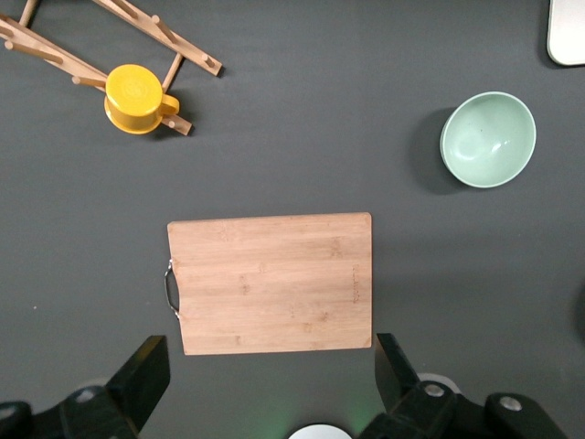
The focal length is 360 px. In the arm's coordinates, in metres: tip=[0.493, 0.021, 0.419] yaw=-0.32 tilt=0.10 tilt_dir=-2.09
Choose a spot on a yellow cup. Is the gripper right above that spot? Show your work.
Yellow cup: pixel (138, 100)
Going straight down, the gripper lands at: (293, 214)
Gap right in the picture ≈ -0.192 m
Gap up in the picture ≈ 0.169 m
Picture right, in the arm's axes = (cos(yaw), sin(yaw)) = (cos(-0.32), sin(-0.32)) = (0.949, -0.315)
Picture up, in the arm's axes = (-sin(yaw), cos(yaw)) = (0.315, 0.949)
Move = gap right × picture right + gap up × picture up = -0.192 × (0.949, -0.315) + 0.169 × (0.315, 0.949) = (-0.129, 0.221) m
Goal = tip + move = (0.493, 0.021) + (-0.129, 0.221) = (0.364, 0.242) m
Distance to move = √((-0.129)² + 0.221²) = 0.256 m
Lined up (within 0.02 m)? 0.256 ≥ 0.02, so no
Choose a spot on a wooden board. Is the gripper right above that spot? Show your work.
Wooden board: pixel (272, 283)
Going straight down, the gripper lands at: (293, 214)
Gap right in the picture ≈ -0.038 m
Gap up in the picture ≈ -0.114 m
Picture right, in the arm's axes = (cos(yaw), sin(yaw)) = (cos(-0.32), sin(-0.32)) = (0.949, -0.315)
Picture up, in the arm's axes = (-sin(yaw), cos(yaw)) = (0.315, 0.949)
Move = gap right × picture right + gap up × picture up = -0.038 × (0.949, -0.315) + (-0.114) × (0.315, 0.949) = (-0.072, -0.096) m
Goal = tip + move = (0.493, 0.021) + (-0.072, -0.096) = (0.421, -0.075) m
Distance to move = √((-0.072)² + (-0.096)²) = 0.120 m
Lined up (within 0.02 m)? 0.120 ≥ 0.02, so no
